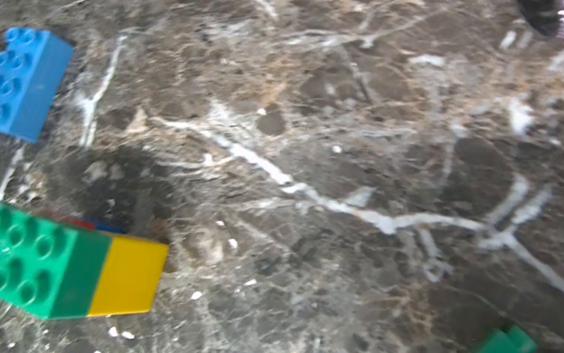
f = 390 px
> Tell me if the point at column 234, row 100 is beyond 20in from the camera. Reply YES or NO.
NO.
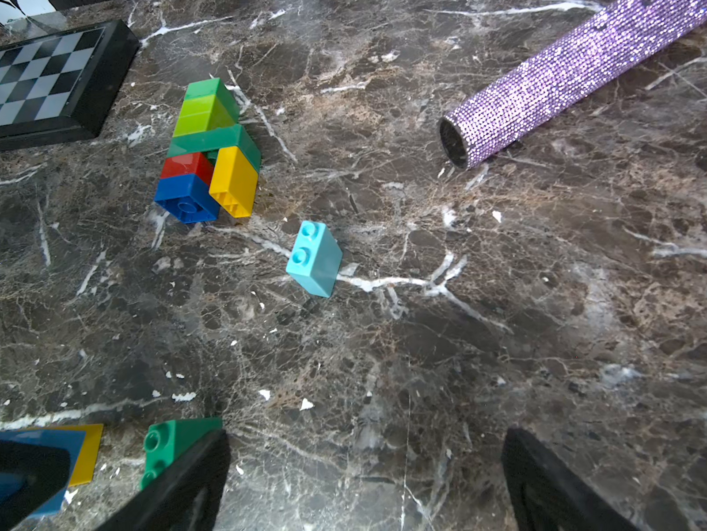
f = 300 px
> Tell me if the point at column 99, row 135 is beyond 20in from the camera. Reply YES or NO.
NO.
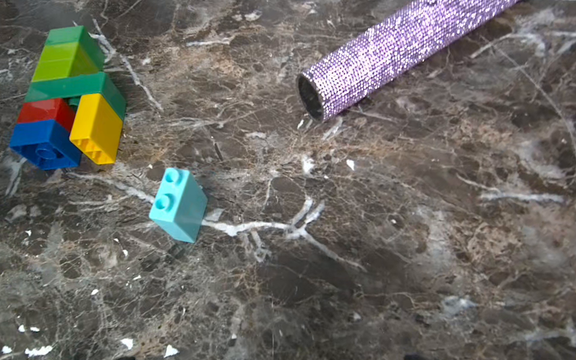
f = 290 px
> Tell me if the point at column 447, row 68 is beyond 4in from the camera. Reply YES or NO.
YES.
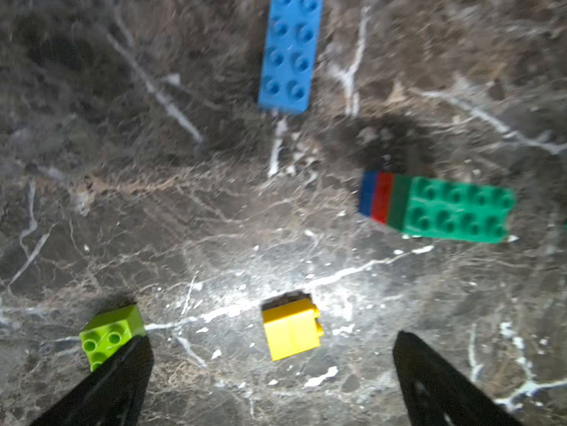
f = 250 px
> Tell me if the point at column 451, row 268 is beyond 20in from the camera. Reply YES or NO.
NO.
